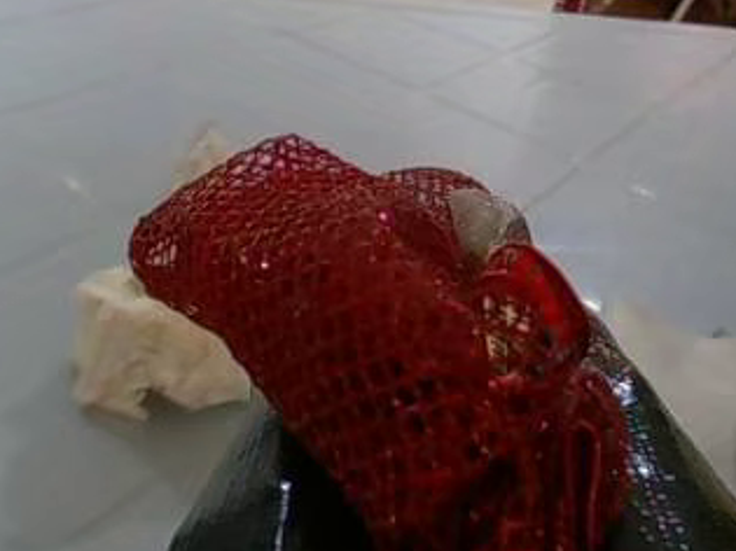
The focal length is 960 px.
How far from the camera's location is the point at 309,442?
0.065 metres

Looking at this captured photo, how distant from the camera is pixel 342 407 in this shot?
64mm

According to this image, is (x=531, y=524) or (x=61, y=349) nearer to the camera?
(x=531, y=524)

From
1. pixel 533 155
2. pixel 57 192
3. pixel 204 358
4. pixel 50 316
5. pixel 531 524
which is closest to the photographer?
pixel 531 524

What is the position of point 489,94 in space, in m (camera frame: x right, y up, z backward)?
(0.071, 0.106, -0.555)

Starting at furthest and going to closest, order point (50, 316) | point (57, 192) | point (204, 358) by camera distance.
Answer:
point (57, 192) > point (50, 316) > point (204, 358)

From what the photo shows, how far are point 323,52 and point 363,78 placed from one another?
45mm

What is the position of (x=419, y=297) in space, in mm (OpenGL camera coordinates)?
(3, -2, -65)

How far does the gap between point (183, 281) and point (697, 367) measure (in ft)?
0.858

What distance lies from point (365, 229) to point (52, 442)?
0.209 m

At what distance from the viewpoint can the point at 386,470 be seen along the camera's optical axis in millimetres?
62

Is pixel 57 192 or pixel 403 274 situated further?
pixel 57 192

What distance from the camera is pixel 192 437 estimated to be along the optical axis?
261 mm

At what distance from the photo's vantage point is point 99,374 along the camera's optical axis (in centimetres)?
27.1

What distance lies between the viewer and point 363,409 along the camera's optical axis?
6.3cm

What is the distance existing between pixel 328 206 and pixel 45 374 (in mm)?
228

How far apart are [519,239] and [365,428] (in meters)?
0.029

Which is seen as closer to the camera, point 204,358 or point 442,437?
point 442,437

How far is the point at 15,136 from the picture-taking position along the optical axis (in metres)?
0.423

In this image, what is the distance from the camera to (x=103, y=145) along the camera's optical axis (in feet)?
1.393

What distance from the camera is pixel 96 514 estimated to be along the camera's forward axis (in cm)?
23.4

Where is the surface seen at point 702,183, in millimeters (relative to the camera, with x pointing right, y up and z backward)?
(166, 46, -474)
